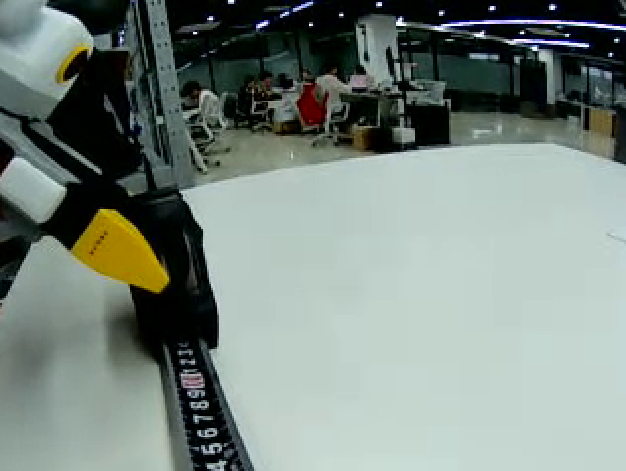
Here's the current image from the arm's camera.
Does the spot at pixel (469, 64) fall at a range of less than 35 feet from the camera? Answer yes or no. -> yes
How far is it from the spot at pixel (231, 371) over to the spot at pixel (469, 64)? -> 22.0 feet
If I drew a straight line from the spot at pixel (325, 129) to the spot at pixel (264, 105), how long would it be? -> 4.6 feet
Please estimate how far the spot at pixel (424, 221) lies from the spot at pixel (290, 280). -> 0.6 feet
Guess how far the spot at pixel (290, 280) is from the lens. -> 1.0 feet
